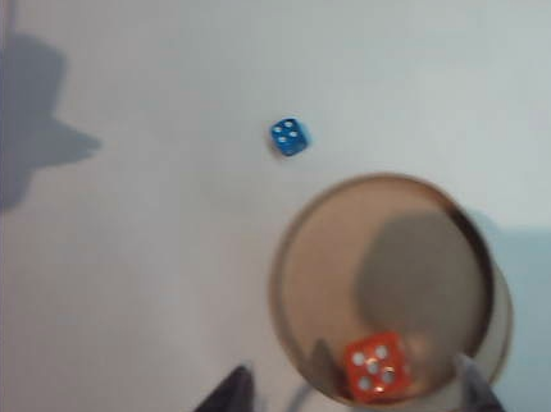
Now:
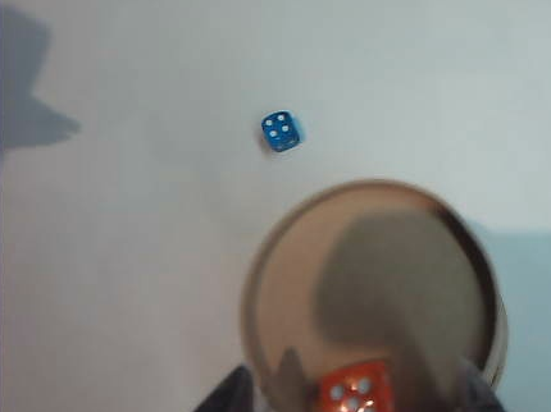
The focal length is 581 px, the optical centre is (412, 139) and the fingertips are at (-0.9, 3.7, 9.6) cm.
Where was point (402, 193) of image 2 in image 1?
[405, 185]
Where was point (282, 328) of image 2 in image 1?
[306, 307]
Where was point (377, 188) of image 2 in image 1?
[383, 181]
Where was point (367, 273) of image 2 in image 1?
[377, 255]
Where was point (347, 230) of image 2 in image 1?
[357, 219]
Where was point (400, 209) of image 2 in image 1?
[404, 199]
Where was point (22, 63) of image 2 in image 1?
[42, 87]
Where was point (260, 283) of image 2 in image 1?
[284, 270]
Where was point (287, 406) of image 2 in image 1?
[316, 376]
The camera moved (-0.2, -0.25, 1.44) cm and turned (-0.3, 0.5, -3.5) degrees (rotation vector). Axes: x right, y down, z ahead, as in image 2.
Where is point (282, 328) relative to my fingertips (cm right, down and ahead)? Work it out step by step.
In image 1: (306, 307)
Lens distortion: small
Without the rotation = (306, 307) rotated by (0.3, -0.5, 3.5) degrees = (291, 297)
Shift in y = 297 - 328 = -31 px
Pixels from centre = 297 - 139 = 158 px
Depth = (focal length * move down - pixels from centre * move ahead) / shift = (581 * (-0.25) - 158 * 1.44) / (-31) = (-145.25 - 227.52) / (-31) = -372.77 / (-31) = 12.0 cm
Right of the camera = (x - centre x) * depth / focal length = (282 - 412) * 12.0 / 581 = -2.7 cm
Down from the camera = (y - centre y) * depth / focal length = (328 - 139) * 12.0 / 581 = 3.9 cm
From the fingertips = (right, down, depth) - fingertips = (-2.7, 3.9, 12.0) - (-0.9, 3.7, 9.6) = (-1.8, 0.2, 2.4) cm
Would closing now pinch that exact spot? no
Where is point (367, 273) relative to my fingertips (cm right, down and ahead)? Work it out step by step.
In image 1: (377, 255)
Lens distortion: small
Without the rotation = (377, 255) rotated by (0.3, -0.5, 3.5) degrees = (365, 249)
Shift in y = 249 - 273 = -24 px
Pixels from centre = 249 - 139 = 110 px
Depth = (focal length * move down - pixels from centre * move ahead) / shift = (581 * (-0.25) - 110 * 1.44) / (-24) = (-145.25 - 158.4) / (-24) = -303.65 / (-24) = 12.7 cm
Right of the camera = (x - centre x) * depth / focal length = (367 - 412) * 12.7 / 581 = -1.0 cm
Down from the camera = (y - centre y) * depth / focal length = (273 - 139) * 12.7 / 581 = 2.9 cm
From the fingertips = (right, down, depth) - fingertips = (-1.0, 2.9, 12.7) - (-0.9, 3.7, 9.6) = (-0.1, -0.8, 3.1) cm
Would closing now pinch that exact spot? no
